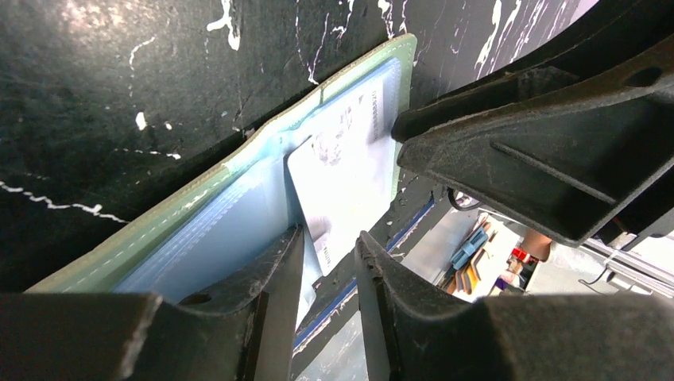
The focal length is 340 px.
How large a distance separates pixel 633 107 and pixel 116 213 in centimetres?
16.1

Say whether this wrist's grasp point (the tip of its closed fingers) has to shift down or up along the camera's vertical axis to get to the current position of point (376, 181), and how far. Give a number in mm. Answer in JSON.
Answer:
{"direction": "up", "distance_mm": 24}

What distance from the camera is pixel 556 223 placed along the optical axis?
0.456ft

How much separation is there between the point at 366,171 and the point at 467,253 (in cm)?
69.3

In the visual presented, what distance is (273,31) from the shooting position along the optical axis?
0.304ft

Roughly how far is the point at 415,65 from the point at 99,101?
0.143 meters

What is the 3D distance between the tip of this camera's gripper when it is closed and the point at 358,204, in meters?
0.030

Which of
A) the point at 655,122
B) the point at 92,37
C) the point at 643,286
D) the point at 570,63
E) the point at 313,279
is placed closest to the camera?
the point at 92,37

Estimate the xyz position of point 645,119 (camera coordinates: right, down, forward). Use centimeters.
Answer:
(10.8, -2.5, 11.6)

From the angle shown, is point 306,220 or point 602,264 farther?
point 602,264

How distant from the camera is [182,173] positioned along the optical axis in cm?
9.1

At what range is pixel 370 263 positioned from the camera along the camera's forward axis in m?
0.102

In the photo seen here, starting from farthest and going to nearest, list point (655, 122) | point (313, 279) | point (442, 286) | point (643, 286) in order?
point (442, 286) → point (643, 286) → point (313, 279) → point (655, 122)

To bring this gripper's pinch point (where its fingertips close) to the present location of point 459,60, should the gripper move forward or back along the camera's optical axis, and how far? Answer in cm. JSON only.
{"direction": "forward", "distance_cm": 6.5}

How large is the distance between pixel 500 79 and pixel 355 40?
0.217ft

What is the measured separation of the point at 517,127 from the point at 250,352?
0.116 meters

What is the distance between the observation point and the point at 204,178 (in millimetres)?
94

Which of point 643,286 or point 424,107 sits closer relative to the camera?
point 424,107

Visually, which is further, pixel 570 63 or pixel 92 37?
pixel 570 63

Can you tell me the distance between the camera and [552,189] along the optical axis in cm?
13.8

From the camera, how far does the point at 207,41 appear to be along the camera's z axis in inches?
3.12

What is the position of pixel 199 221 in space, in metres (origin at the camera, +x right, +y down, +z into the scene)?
(-0.037, 0.008, 0.097)

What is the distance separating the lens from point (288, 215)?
0.134m

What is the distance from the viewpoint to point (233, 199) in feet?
0.343

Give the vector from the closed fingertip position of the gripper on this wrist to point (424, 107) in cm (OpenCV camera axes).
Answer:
(4.4, -5.6, 0.3)

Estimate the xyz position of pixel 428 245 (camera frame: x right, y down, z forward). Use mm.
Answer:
(126, 67, 446)

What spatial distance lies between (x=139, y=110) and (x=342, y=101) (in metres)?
0.071
